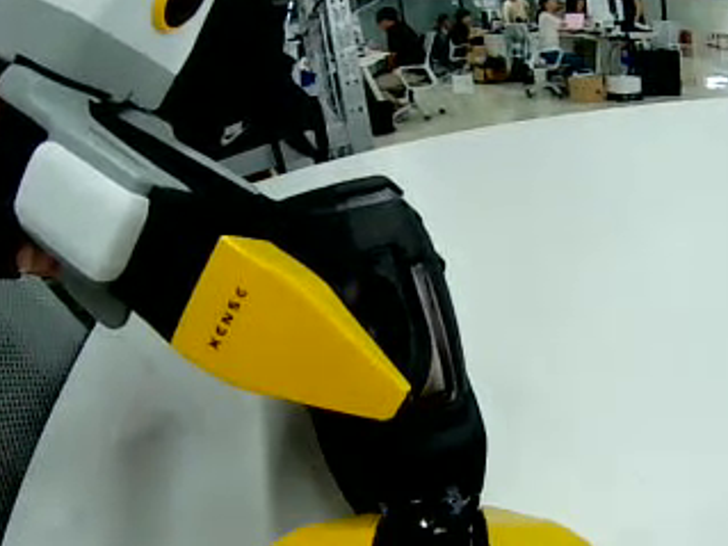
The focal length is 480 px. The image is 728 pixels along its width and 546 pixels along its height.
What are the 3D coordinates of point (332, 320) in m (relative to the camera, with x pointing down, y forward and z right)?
(0.009, 0.094, -0.006)

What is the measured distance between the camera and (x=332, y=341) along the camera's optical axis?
9.4 cm

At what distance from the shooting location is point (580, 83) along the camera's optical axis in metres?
3.905

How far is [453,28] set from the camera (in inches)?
205.14

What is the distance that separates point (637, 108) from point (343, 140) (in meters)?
0.617

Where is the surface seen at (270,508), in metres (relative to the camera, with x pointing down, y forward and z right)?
(0.079, 0.148, -0.033)

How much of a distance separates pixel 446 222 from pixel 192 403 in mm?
203

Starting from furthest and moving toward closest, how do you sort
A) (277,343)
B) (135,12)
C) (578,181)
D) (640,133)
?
(640,133)
(578,181)
(135,12)
(277,343)

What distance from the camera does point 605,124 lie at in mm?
502

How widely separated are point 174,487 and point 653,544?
165mm

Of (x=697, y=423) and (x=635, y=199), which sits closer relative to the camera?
(x=697, y=423)

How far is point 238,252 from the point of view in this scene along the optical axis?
0.299 feet

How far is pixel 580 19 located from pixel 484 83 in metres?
1.391

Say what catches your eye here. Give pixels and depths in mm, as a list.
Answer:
- case (393,323): 115 mm

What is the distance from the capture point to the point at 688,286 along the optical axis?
0.664 feet

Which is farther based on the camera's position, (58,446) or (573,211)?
(573,211)

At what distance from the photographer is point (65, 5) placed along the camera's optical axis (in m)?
0.102

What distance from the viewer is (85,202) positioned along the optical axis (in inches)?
3.45
